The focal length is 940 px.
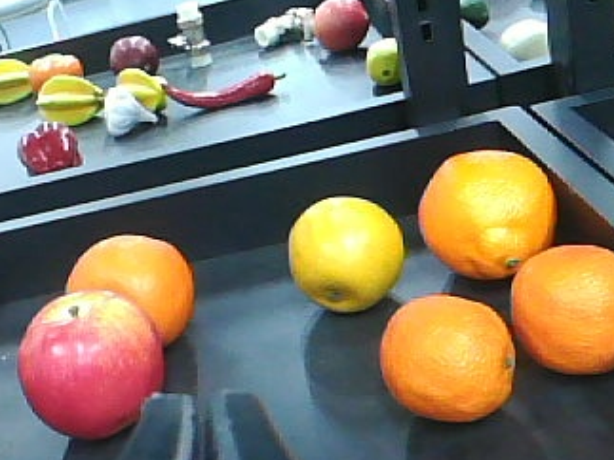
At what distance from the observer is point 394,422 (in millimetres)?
579

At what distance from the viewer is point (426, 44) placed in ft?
2.72

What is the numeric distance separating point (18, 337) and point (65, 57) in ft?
2.63

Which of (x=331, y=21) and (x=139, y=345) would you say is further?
(x=331, y=21)

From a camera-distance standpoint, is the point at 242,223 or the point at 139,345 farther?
the point at 242,223

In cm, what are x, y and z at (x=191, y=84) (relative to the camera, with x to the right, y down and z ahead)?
(-17.3, -21.9, 140.4)

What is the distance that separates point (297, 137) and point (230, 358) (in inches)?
12.05

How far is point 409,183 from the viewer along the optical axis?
2.754 ft

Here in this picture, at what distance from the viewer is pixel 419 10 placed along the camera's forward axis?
0.81 metres

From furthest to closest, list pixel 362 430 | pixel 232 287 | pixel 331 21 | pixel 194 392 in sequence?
pixel 331 21
pixel 232 287
pixel 194 392
pixel 362 430

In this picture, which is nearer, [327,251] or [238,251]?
[327,251]

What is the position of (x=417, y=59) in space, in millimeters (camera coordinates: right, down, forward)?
(94, -148, 836)

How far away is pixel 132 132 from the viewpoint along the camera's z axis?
1256 millimetres

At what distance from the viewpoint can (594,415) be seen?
55.3 cm

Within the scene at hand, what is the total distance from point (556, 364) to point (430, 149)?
0.975 ft

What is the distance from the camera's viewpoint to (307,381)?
640 millimetres

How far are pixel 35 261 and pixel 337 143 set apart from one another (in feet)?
1.03

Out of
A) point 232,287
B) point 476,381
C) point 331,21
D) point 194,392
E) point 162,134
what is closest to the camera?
point 476,381

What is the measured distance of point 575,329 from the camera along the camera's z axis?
55.8 centimetres

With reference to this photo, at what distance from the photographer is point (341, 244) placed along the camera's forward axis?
0.67 meters

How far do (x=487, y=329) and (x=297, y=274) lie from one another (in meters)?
0.19

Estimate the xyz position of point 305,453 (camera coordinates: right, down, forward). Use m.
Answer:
(-0.001, 0.134, 0.568)

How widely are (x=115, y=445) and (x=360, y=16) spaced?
2.913 ft
